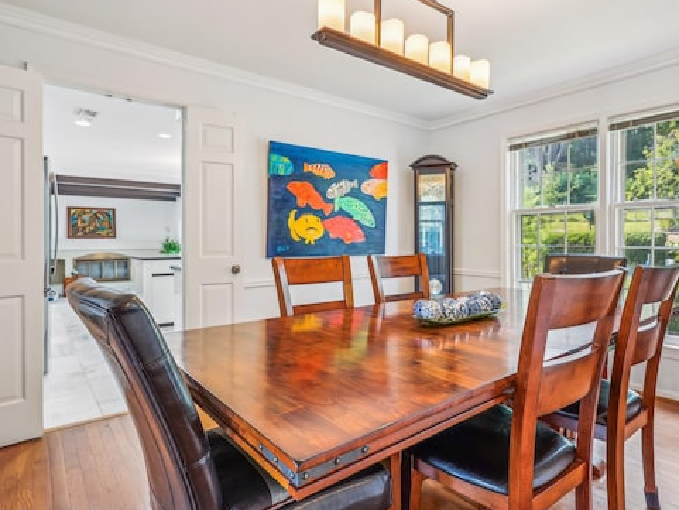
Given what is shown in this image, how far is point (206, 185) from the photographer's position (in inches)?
124

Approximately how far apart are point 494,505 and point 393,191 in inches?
138

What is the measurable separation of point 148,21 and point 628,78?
337cm

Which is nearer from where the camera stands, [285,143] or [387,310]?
[387,310]

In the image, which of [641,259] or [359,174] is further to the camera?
[359,174]

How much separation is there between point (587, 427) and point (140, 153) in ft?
22.5

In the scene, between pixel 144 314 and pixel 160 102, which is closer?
pixel 144 314

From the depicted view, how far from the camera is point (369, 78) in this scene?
133 inches

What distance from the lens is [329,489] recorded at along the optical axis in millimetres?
1072

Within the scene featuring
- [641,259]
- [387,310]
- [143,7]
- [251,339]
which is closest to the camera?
[251,339]

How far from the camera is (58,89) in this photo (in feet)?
12.7

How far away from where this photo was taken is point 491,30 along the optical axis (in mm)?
2468

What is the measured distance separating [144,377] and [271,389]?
0.31 metres

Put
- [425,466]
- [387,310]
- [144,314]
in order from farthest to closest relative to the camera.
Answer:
1. [387,310]
2. [425,466]
3. [144,314]

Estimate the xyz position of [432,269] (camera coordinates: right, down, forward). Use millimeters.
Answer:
(989, 142, 4242)

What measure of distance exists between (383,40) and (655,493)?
7.44 feet

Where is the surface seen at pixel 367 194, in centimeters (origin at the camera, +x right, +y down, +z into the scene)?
(30, -61, 407)

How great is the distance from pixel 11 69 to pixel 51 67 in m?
0.22

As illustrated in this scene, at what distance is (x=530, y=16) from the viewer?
2282 millimetres

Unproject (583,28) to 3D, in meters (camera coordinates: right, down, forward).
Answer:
(1.53, -1.42, 2.39)

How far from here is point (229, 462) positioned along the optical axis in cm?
122

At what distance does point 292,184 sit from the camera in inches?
142

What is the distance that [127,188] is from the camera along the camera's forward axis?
29.1ft
